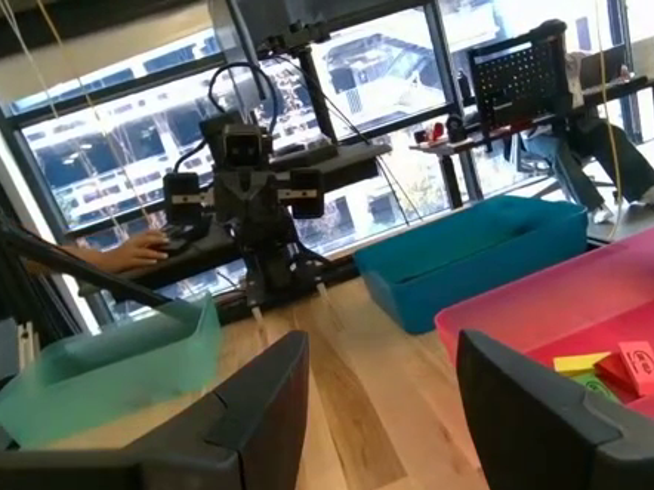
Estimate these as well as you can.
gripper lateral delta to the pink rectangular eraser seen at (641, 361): Right: 21.5 cm
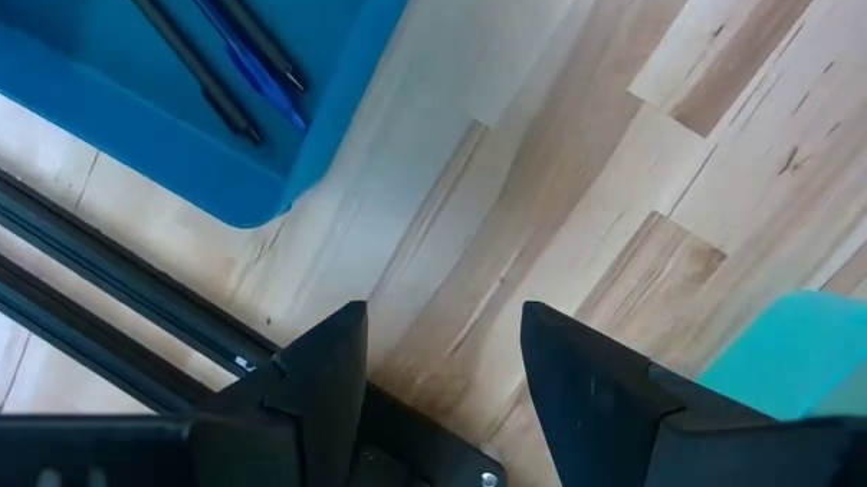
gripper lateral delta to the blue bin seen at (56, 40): Left: 21.3 cm
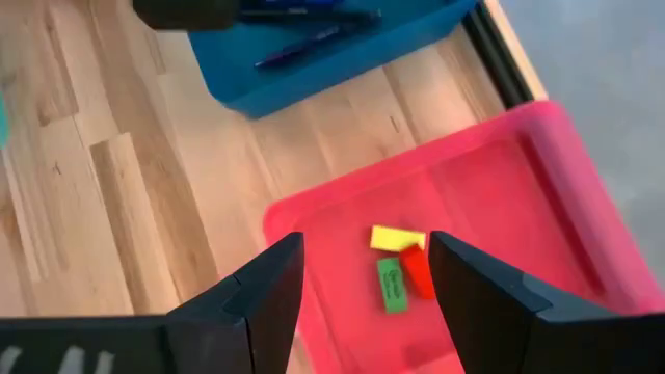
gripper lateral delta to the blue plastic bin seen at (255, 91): Left: 8.1 cm
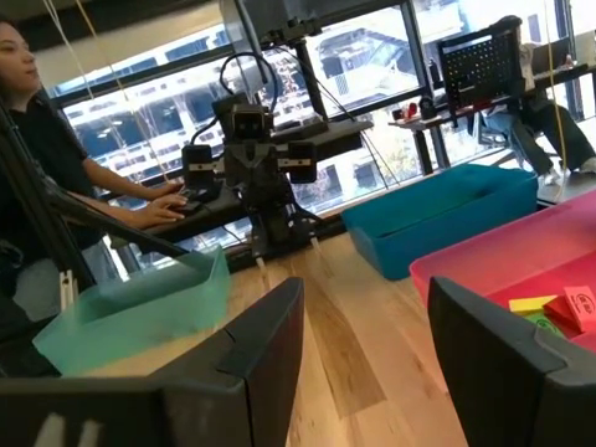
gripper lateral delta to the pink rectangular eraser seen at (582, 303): Right: 21.5 cm
